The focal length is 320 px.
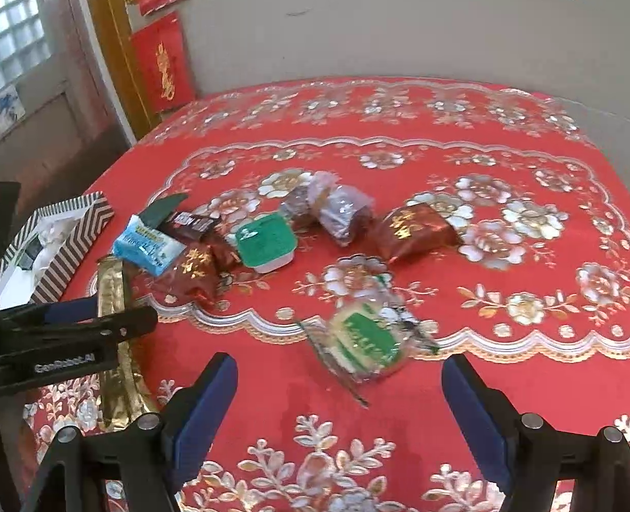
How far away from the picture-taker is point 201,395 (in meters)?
0.084

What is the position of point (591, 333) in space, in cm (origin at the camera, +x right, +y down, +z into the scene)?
(19.4, 5.3, 15.4)

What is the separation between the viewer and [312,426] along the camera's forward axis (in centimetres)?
15.9

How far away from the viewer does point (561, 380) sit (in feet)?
0.464

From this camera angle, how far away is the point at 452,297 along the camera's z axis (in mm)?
201

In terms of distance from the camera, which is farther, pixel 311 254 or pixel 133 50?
pixel 133 50

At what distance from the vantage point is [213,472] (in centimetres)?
14.5

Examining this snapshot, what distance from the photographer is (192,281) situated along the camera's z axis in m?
0.217

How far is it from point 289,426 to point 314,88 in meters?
0.583

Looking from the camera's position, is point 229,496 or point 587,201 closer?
point 229,496

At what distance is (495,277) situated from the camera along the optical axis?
0.205 metres

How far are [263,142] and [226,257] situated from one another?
8.99 inches

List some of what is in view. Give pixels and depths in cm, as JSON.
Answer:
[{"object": "cake", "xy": [371, 340], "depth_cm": 16.6}, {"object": "red floral cloth", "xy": [432, 432], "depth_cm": 14.4}, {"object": "gold packet", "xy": [117, 299], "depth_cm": 21.6}, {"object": "box", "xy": [74, 238], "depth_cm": 29.3}]

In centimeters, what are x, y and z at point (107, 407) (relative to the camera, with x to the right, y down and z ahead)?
(-14.2, 9.8, 16.0)

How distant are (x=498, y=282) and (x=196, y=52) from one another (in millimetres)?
794

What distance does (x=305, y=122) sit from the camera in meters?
0.437

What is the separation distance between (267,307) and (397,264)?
3.98 inches
